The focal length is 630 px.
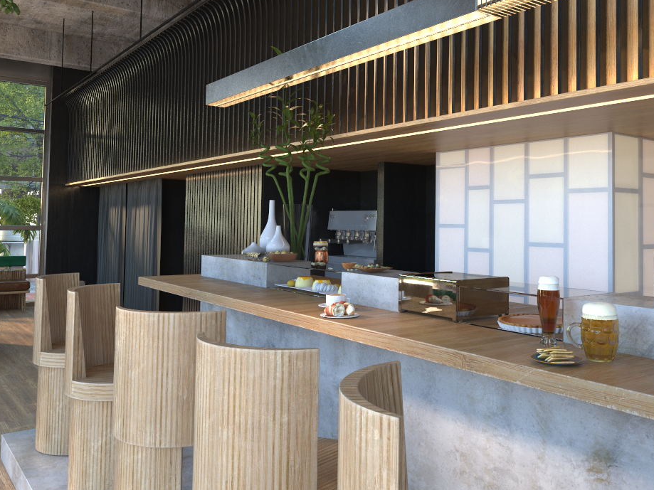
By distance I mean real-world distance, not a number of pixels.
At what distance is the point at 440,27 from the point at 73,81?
10.00m

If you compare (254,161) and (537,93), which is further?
(254,161)

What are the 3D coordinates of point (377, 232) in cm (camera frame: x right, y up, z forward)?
(48, 12, 594)

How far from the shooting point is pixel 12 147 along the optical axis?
11.0 m

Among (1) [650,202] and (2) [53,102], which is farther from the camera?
(2) [53,102]

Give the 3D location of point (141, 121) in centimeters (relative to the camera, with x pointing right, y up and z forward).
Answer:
(-225, 152, 792)

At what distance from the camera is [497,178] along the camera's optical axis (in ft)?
14.6

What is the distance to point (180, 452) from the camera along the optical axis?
2.43 meters

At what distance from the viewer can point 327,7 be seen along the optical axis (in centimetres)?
444

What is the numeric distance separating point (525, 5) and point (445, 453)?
1.84m

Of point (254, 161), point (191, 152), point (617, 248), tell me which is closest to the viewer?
point (617, 248)

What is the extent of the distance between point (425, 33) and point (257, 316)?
2.07 meters

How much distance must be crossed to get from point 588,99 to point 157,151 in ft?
18.5

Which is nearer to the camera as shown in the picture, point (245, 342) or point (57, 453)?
point (57, 453)

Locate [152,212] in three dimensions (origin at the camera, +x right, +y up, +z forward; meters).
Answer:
(-2.38, 0.45, 8.99)

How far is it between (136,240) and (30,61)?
3.59 metres

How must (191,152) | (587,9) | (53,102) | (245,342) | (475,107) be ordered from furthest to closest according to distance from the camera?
(53,102), (191,152), (245,342), (475,107), (587,9)

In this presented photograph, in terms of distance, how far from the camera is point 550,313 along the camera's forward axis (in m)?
2.03

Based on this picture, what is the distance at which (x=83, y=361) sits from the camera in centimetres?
312

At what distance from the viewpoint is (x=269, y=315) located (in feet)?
10.00

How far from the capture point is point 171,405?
2.39 meters

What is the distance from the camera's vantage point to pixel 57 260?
11.2 metres

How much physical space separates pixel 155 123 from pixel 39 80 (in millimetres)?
4754
